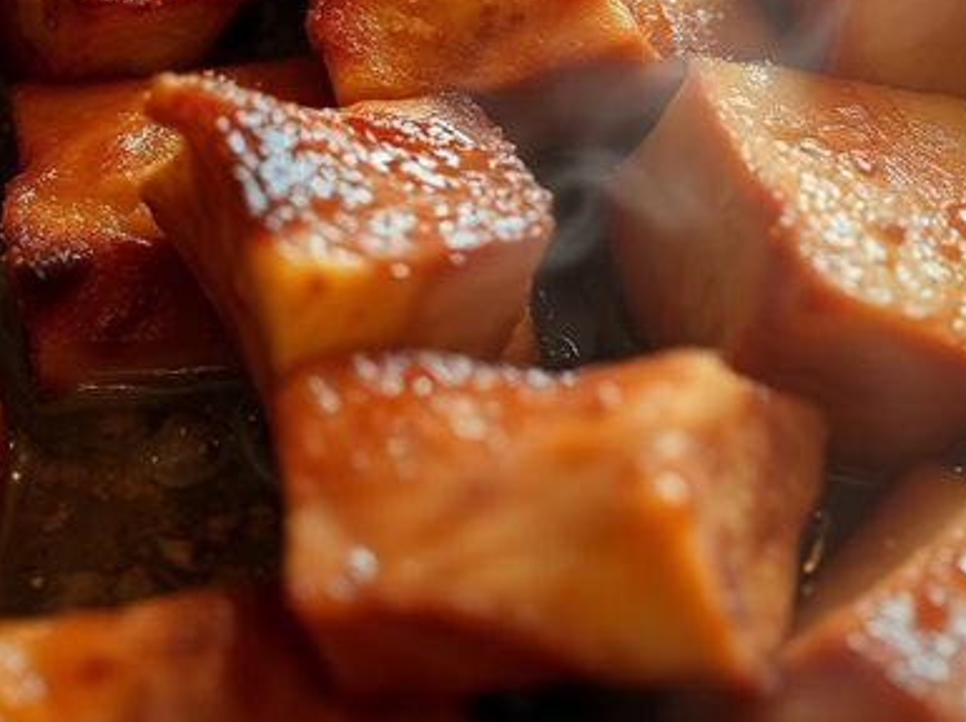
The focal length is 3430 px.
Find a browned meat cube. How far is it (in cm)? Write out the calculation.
Position in the image: (540, 520)
Edge pixels: (284, 525), (804, 525)
Size in pixels = 804 - 284 = 520 px
Real size: about 4.7 cm
Depth = focal length * real size / size in pixels = 3430 * 4.7 / 520 = 31.0 cm
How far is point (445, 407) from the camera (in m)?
0.319
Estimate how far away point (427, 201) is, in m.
0.339
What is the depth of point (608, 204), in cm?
37.7
